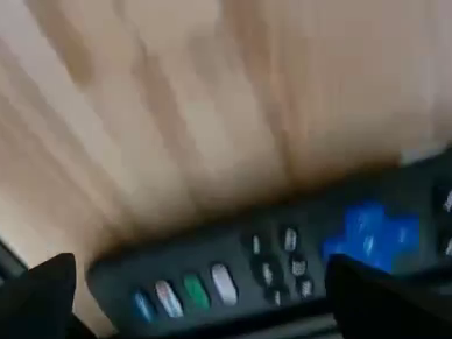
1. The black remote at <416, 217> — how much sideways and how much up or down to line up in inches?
2.7 inches right, then 0.4 inches up
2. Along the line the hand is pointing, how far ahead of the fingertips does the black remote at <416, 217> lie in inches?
0.8 inches
